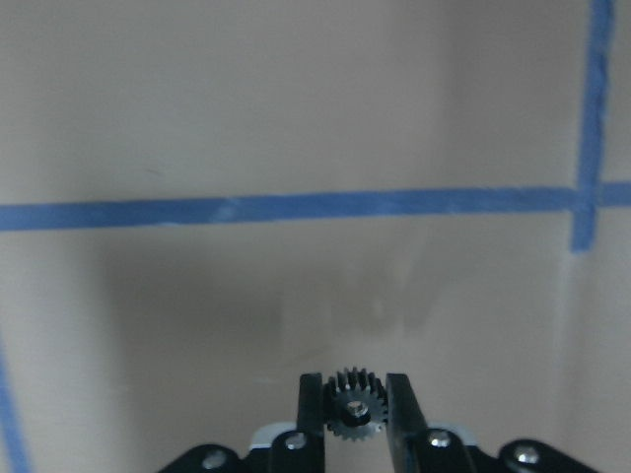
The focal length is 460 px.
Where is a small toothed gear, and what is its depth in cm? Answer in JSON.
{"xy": [353, 393], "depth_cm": 14.3}
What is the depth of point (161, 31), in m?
0.157
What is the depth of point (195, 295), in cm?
18.3
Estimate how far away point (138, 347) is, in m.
0.188
